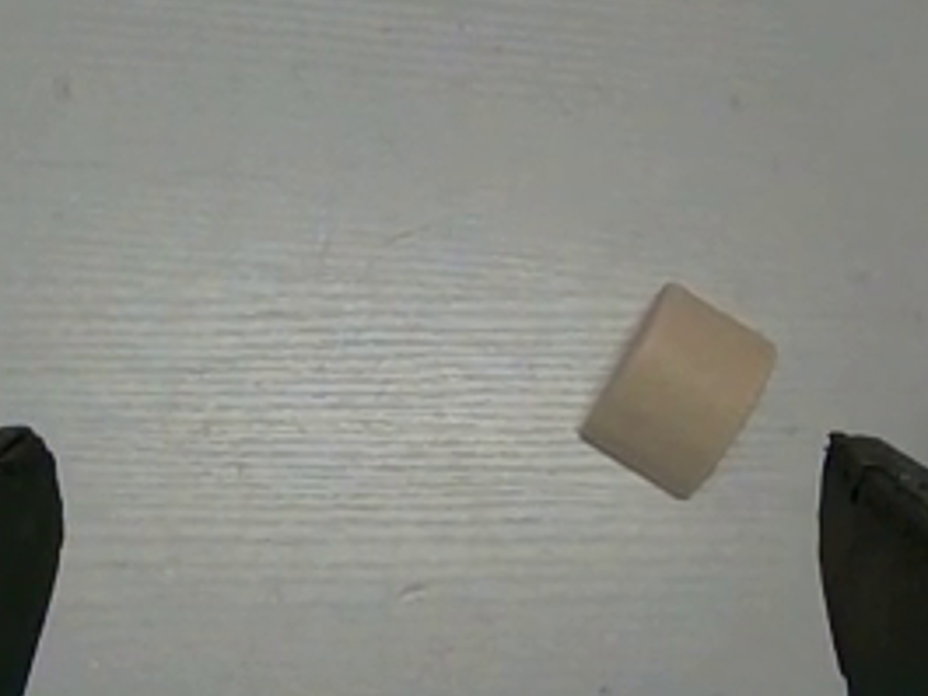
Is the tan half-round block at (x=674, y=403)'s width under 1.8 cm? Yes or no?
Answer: no
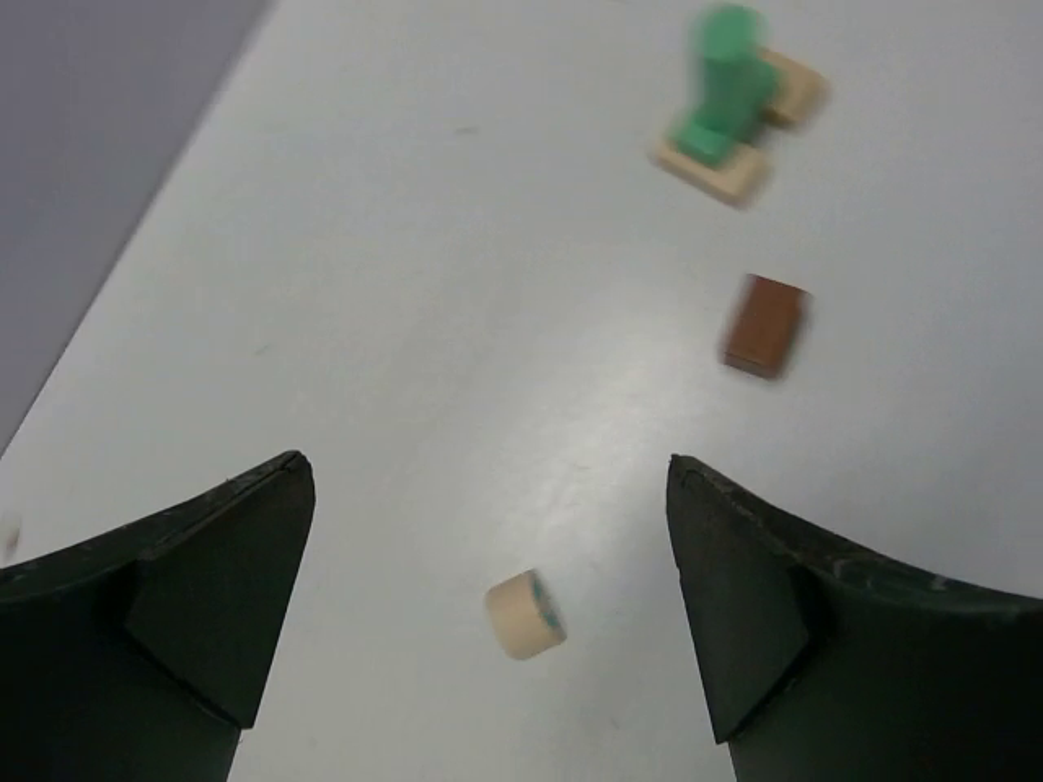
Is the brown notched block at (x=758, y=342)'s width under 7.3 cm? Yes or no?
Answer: yes
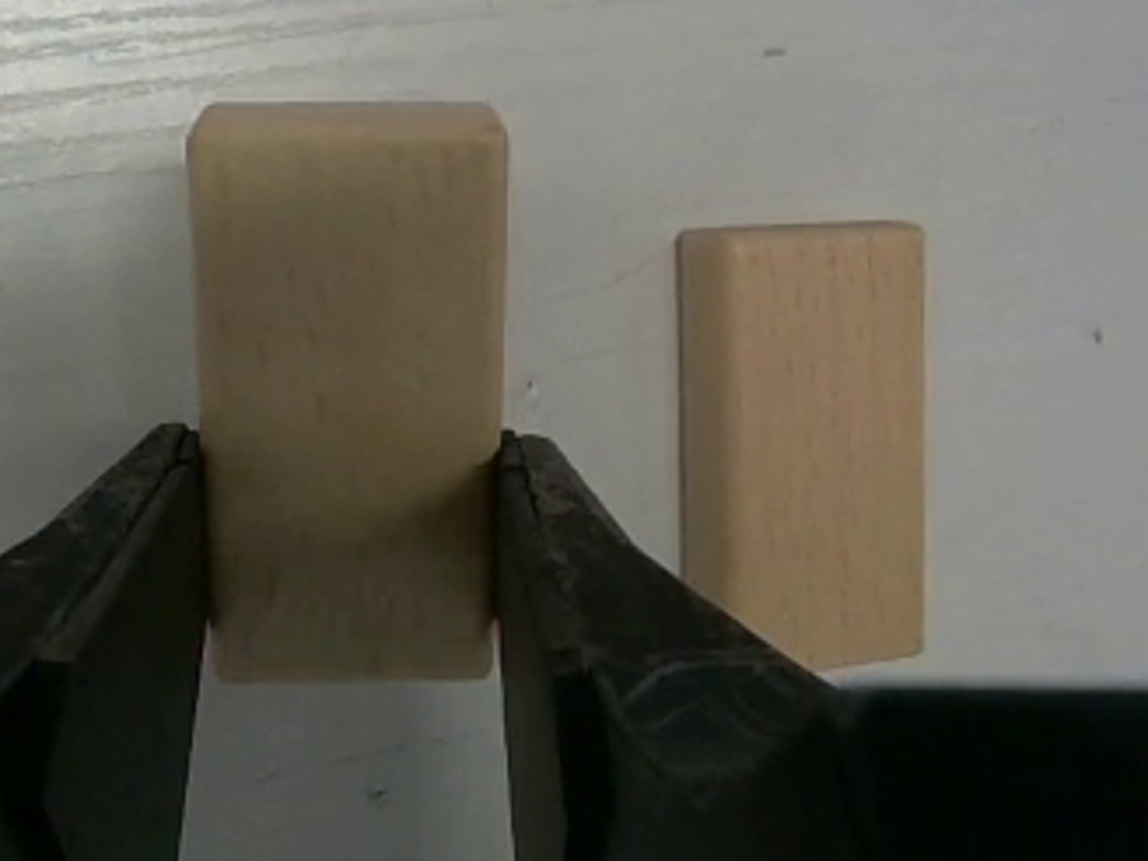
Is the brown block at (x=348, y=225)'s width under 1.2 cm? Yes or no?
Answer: no
